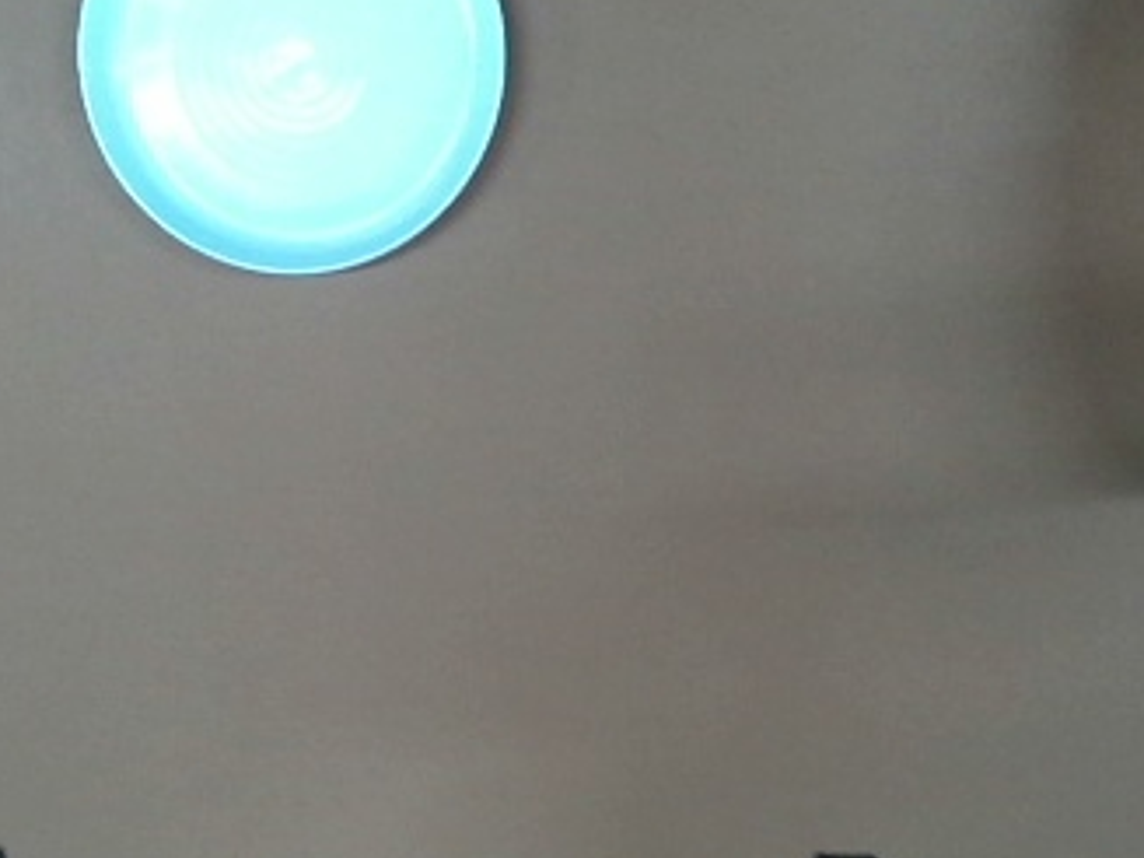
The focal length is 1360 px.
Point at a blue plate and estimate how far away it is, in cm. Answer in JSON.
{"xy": [292, 26], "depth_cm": 59.1}
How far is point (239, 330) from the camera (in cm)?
62.1
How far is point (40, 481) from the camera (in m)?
0.636
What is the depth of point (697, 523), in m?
0.628
